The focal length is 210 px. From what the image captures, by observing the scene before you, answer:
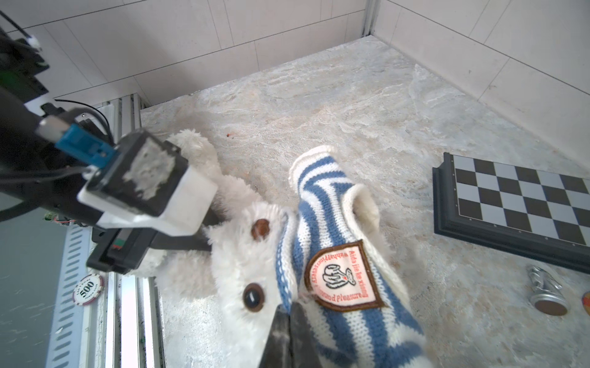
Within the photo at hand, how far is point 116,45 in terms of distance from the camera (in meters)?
0.483

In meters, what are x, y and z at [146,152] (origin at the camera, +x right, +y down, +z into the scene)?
(-0.060, -0.019, 0.090)

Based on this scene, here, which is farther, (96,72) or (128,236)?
(96,72)

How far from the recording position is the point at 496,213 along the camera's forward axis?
0.284m

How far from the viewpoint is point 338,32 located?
667 mm

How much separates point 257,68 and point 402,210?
0.574 m

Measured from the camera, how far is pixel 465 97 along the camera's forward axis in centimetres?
46.7

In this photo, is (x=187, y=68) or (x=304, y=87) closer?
(x=304, y=87)

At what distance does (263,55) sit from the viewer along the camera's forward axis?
627 millimetres

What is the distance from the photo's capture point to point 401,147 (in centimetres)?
40.6

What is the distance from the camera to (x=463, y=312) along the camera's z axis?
261 millimetres

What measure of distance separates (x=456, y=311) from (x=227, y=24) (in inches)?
28.58

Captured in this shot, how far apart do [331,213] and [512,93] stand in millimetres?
578

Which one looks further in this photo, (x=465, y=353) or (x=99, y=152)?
(x=465, y=353)

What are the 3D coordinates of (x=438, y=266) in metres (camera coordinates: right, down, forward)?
(0.216, 0.089, 0.290)

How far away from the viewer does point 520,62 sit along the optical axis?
15.94 inches

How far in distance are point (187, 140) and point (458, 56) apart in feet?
2.079
